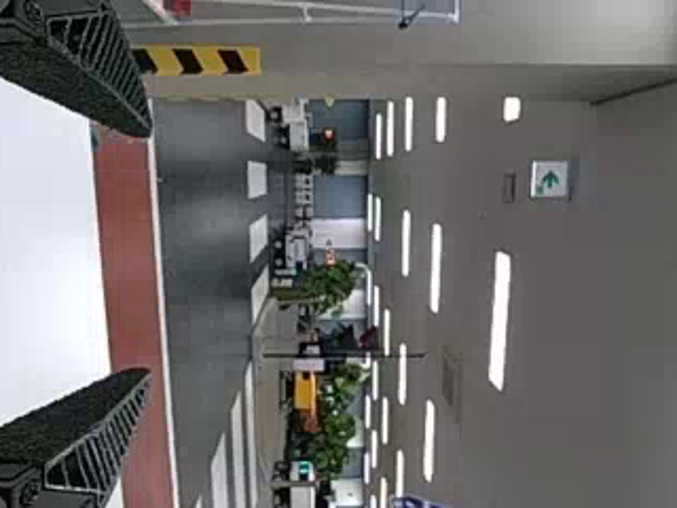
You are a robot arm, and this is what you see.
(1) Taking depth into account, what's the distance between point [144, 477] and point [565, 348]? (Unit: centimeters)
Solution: 282.5 cm
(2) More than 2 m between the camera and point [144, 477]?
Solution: yes
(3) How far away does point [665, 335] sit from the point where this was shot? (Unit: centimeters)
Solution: 217.8 cm
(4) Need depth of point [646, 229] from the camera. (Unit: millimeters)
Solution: 2301 mm
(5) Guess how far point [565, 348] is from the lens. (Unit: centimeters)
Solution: 308.4 cm
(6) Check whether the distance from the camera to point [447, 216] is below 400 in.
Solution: yes
